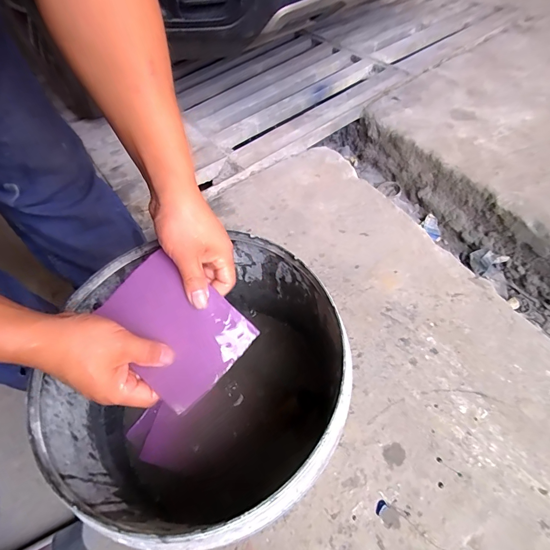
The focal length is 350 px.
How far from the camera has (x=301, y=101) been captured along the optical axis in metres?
1.376

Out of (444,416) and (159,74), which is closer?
(159,74)

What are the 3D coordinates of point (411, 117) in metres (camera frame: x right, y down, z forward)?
(0.473, -0.547, 1.198)

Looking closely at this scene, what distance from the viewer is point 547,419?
0.617 m

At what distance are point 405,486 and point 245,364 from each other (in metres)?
0.346

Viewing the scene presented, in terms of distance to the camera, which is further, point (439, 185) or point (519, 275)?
point (439, 185)

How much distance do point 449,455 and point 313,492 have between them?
243 millimetres

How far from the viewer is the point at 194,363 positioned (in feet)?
1.148

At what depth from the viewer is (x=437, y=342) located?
2.366 ft

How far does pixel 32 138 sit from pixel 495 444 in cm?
85.5

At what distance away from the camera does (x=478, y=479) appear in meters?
0.570

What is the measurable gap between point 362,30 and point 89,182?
65.38 inches

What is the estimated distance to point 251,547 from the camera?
1.762 feet

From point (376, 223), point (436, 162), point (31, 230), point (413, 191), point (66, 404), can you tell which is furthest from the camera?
point (413, 191)

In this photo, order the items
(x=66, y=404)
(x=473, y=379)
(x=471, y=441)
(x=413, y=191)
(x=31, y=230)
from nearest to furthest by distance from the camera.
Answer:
(x=66, y=404) < (x=31, y=230) < (x=471, y=441) < (x=473, y=379) < (x=413, y=191)

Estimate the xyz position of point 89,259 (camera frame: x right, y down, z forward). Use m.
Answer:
(-0.317, -0.027, 0.590)

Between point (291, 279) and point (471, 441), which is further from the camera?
point (471, 441)

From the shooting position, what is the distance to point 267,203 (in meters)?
1.031

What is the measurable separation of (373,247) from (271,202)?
1.068ft

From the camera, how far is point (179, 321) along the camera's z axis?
360 millimetres

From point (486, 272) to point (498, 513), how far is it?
0.685 meters

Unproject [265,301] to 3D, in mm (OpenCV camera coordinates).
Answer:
(-15, 41, 523)

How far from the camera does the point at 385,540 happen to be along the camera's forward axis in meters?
0.534
